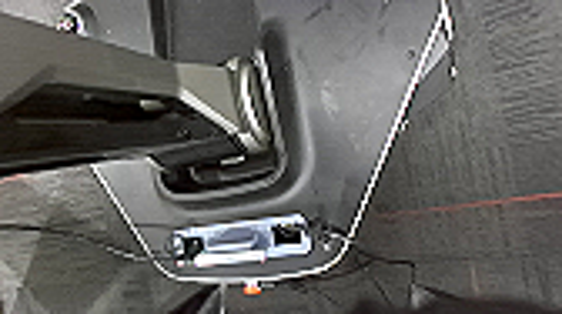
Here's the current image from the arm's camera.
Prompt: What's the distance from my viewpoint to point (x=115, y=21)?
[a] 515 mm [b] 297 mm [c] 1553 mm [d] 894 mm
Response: a

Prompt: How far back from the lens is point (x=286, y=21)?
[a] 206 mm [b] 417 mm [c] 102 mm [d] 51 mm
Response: b

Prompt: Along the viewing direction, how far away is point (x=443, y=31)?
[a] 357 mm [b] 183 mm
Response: a

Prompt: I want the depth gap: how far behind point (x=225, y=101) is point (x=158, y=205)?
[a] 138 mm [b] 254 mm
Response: a

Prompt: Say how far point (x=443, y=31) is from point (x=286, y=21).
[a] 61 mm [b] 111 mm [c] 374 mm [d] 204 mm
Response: d

